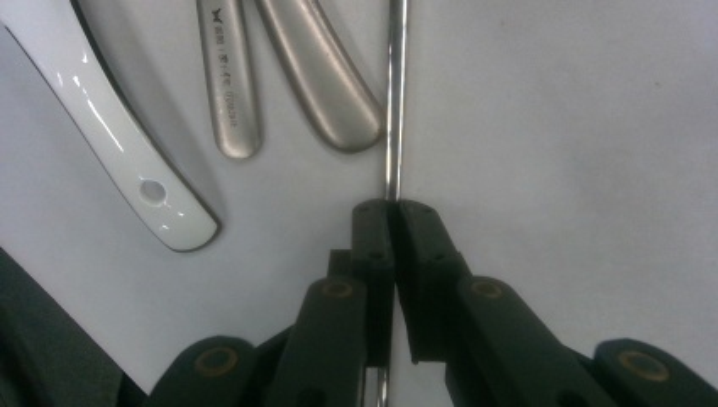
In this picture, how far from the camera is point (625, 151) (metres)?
About 0.104 metres from the camera.

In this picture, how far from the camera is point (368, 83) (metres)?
About 0.101 metres from the camera.

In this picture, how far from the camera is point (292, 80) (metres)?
About 0.100 metres from the camera.

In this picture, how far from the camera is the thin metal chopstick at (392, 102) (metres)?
About 0.102 metres from the camera.

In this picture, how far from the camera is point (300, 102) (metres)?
About 0.102 metres from the camera.

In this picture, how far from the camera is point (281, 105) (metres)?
About 0.102 metres from the camera.

